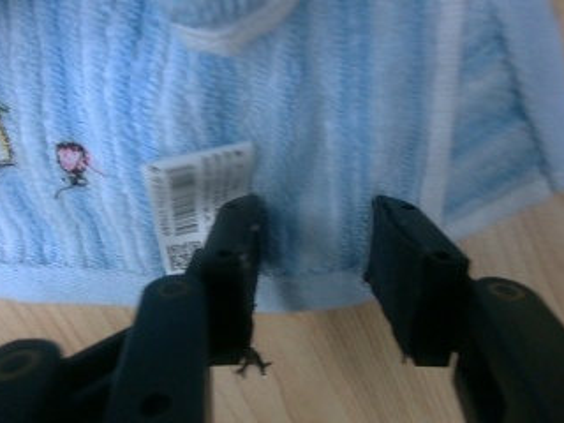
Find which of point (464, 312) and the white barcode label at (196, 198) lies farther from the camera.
the white barcode label at (196, 198)
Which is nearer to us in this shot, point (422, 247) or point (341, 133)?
point (422, 247)
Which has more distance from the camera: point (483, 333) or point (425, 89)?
point (425, 89)
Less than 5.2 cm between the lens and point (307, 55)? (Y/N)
N
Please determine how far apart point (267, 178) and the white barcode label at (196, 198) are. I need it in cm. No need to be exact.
2 cm
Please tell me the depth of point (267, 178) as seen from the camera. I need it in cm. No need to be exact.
11 cm
